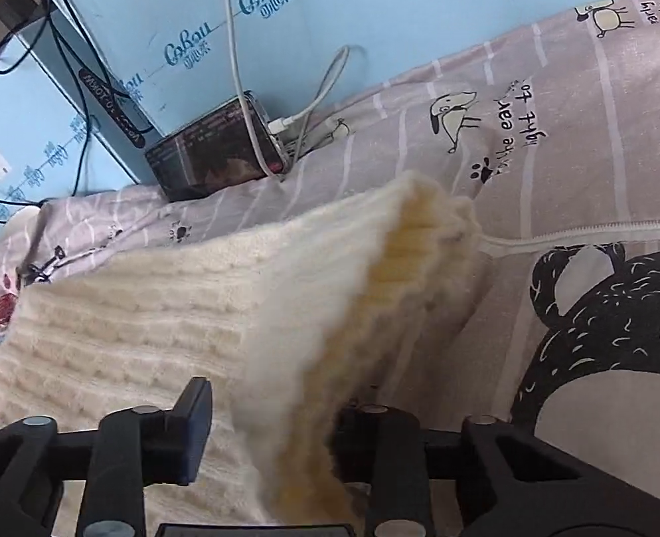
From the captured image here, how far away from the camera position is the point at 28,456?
66 mm

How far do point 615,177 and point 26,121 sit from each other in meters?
0.597

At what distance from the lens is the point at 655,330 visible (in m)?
0.136

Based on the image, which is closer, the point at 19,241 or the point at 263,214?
the point at 263,214

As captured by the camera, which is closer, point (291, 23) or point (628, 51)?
point (628, 51)

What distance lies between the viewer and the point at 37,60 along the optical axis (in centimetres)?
42.9

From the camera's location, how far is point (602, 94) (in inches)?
8.95

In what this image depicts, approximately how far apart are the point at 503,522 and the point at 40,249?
63.0 cm

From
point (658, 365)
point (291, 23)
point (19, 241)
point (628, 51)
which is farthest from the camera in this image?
point (19, 241)

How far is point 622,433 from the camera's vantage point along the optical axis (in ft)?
0.394

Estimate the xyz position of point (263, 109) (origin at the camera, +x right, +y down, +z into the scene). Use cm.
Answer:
(-5.2, -13.0, 39.2)

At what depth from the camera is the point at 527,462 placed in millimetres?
77

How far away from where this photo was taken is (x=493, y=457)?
0.247 feet

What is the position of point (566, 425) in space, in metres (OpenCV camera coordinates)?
(0.073, 0.046, 0.133)

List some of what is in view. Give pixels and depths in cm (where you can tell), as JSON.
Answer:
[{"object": "white cable", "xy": [230, 21]}, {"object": "bed sheet", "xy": [635, 147], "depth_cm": 19.7}]

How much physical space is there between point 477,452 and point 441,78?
0.344 meters

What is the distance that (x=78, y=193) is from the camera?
578 mm

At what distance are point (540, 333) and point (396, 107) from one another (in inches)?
9.54
